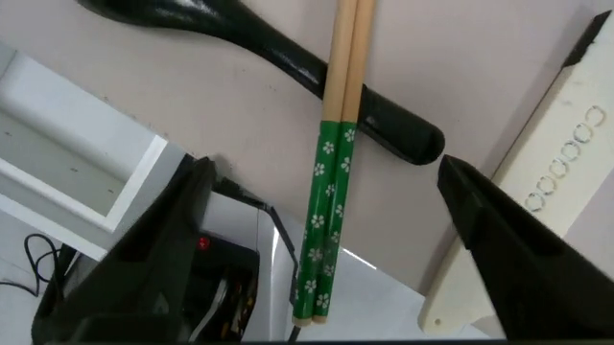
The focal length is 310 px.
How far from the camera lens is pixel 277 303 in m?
0.698

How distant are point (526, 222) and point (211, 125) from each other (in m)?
0.116

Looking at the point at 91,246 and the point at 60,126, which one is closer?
the point at 91,246

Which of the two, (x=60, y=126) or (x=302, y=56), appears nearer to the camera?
(x=302, y=56)

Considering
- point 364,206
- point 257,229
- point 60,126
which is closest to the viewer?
point 364,206

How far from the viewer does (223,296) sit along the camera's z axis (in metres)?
0.744

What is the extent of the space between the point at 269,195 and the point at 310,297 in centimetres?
4.7

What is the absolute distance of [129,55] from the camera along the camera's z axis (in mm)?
126

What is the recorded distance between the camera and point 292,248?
0.692m

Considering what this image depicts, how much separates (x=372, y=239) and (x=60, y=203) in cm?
42.9

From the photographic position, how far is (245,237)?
69.7cm

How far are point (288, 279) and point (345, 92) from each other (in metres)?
0.627

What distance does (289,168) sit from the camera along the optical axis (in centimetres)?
13.9

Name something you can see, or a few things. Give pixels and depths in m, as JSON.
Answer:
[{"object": "glossy black spoon", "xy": [287, 57], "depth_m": 0.117}]

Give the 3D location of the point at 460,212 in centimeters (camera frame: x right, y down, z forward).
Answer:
(5.4, 1.4, 10.6)

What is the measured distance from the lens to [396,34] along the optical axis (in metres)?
0.133

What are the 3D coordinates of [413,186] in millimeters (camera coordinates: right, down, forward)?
(52, 7, 145)

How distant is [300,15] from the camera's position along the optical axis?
129mm
